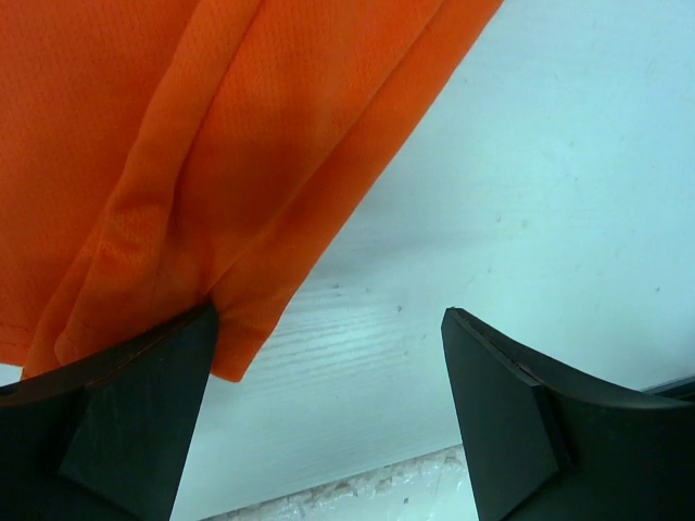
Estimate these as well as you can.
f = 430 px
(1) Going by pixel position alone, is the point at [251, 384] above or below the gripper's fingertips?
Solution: The point at [251, 384] appears below the gripper's fingertips in the photo.
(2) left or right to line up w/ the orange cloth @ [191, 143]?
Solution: It's left for the orange cloth.
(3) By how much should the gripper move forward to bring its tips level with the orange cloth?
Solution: Something like 22 mm.
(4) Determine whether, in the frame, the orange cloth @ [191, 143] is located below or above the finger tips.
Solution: In the frame, the orange cloth @ [191, 143] is above the finger tips.
